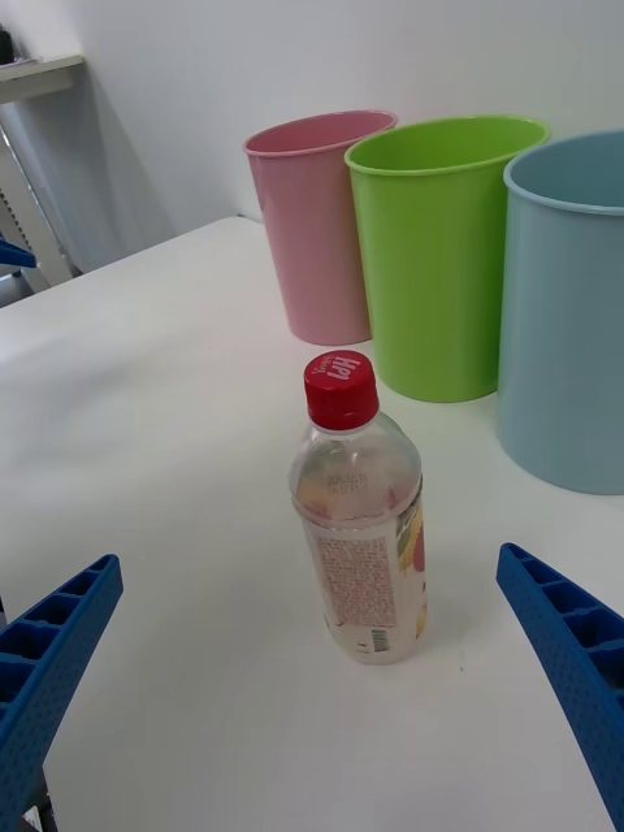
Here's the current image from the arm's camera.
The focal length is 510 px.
width of the bottle in scene: 61 millimetres.
